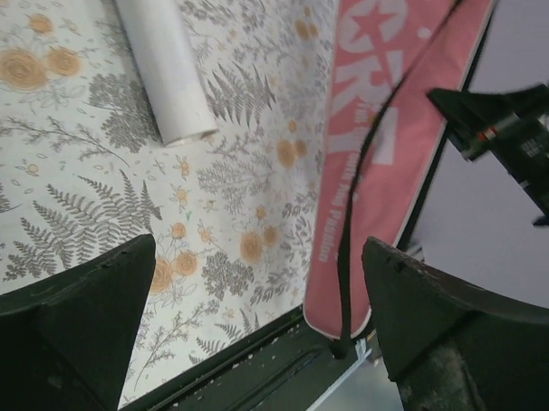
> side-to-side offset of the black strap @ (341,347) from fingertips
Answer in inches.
4.0in right
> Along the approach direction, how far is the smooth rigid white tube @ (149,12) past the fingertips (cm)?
roughly 30.5cm
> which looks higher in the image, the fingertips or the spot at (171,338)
the fingertips
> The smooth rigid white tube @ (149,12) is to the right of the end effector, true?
no
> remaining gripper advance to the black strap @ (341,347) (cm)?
roughly 6.1cm
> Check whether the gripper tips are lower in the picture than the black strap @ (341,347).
no
